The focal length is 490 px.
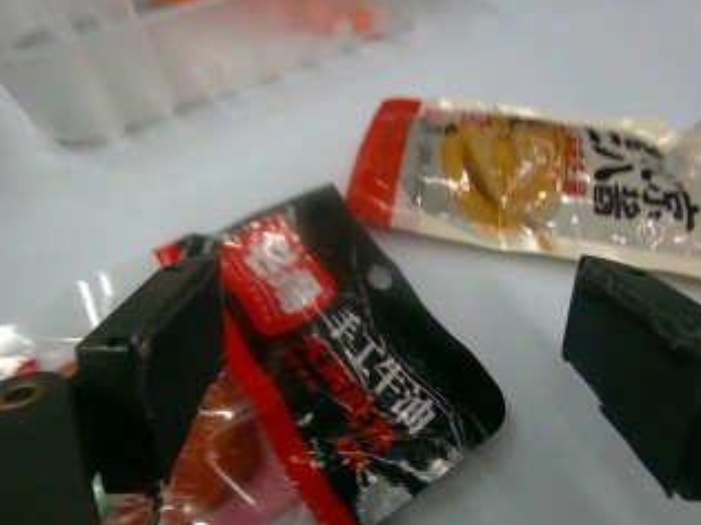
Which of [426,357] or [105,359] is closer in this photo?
[105,359]

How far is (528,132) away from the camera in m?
0.202

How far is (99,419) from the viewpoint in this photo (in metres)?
0.067

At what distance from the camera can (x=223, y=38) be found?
0.219 metres

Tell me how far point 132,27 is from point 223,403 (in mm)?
153

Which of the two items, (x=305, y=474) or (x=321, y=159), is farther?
(x=321, y=159)

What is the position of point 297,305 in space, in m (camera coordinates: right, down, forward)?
(-0.018, 0.014, 0.159)

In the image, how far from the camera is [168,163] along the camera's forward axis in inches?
8.61

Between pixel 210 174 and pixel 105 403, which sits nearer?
pixel 105 403

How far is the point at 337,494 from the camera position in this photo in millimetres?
127

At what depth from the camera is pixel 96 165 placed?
21.8cm

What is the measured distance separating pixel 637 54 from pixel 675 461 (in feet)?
0.884

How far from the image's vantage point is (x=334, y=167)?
216 millimetres

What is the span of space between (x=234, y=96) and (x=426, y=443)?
195 mm

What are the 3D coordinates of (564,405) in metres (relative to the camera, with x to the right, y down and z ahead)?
(0.067, 0.045, 0.151)

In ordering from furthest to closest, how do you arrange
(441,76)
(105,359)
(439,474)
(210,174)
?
(441,76), (210,174), (439,474), (105,359)

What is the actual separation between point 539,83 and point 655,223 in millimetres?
114

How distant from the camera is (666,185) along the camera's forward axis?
7.11 inches

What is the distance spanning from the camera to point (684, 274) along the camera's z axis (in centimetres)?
16.7

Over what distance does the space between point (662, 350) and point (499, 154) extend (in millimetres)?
134

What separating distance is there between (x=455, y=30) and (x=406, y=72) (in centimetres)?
5.4

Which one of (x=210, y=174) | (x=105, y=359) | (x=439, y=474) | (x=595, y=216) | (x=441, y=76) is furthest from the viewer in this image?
(x=441, y=76)

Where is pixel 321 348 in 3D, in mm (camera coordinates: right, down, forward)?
(-9, 26, 149)
